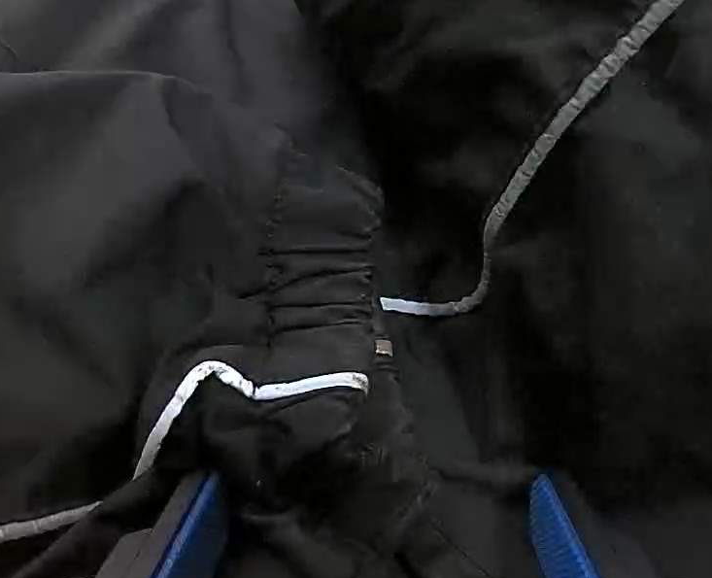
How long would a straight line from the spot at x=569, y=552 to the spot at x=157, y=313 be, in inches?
3.4

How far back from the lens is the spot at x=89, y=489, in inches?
4.1

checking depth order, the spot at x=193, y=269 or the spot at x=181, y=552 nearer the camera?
spot at x=181, y=552

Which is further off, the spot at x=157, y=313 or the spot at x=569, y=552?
spot at x=157, y=313

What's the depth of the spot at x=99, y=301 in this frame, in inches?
4.1

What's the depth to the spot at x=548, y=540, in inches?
3.7

